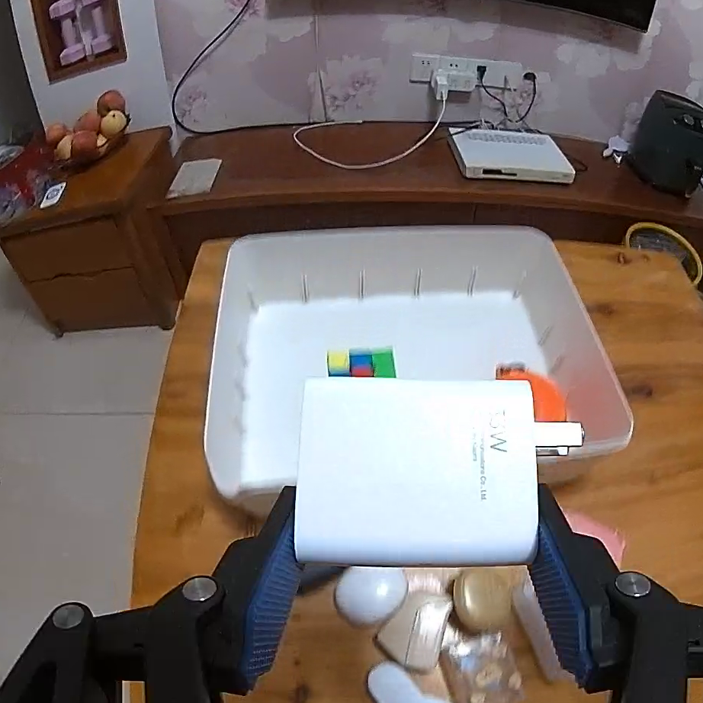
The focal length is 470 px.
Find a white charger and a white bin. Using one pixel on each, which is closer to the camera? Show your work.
White charger: at (417, 471), depth ≈ 9.9 cm
White bin: at (228, 354), depth ≈ 35.8 cm
Comparison: 9.9 < 35.8
Closer to the camera: white charger
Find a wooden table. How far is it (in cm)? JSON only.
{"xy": [676, 513], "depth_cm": 37.2}
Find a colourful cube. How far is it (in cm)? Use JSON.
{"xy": [361, 361], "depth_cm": 37.0}
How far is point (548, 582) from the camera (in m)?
0.09
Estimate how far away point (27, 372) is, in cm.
109.9
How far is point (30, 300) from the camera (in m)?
1.26
